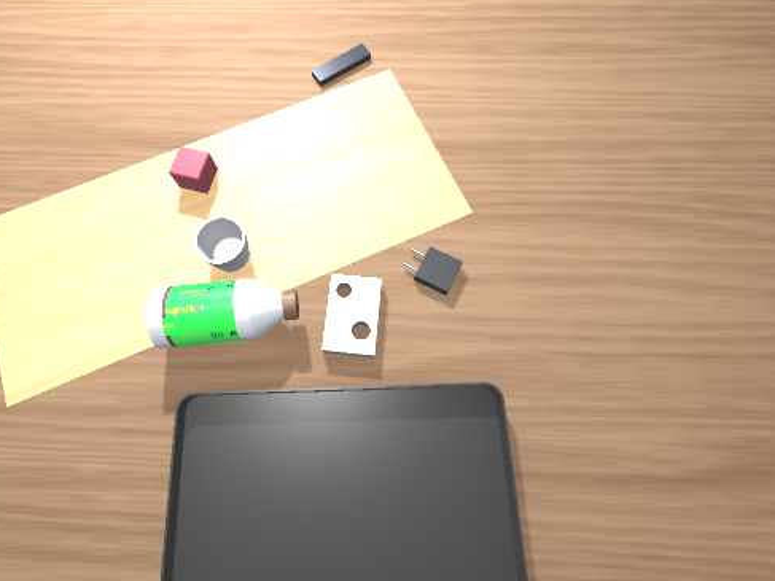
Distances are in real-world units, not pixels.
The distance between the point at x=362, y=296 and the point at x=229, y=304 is 13.4cm.
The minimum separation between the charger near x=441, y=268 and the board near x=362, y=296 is 3.0cm.
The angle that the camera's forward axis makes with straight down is 17 deg.
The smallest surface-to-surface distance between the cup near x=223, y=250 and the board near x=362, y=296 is 9.4cm.
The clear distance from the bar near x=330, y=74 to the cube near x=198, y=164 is 16.9cm.
